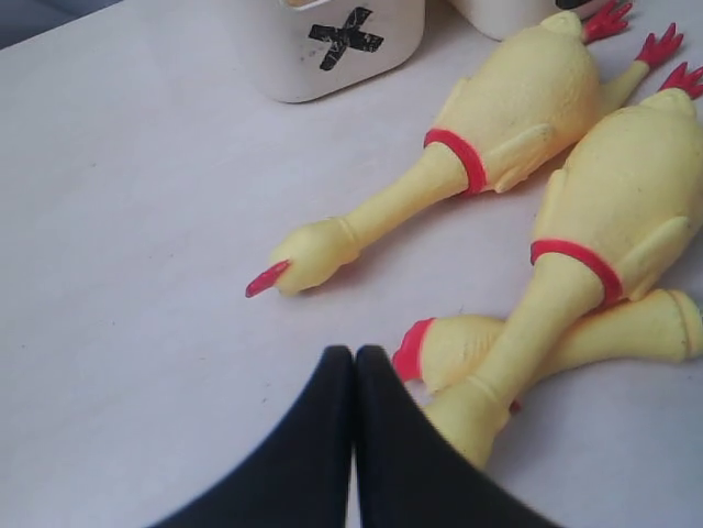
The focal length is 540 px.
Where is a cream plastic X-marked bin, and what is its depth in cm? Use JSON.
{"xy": [303, 48], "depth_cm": 40.3}
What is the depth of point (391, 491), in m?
0.066
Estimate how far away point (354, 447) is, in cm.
9.9
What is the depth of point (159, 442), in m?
0.334
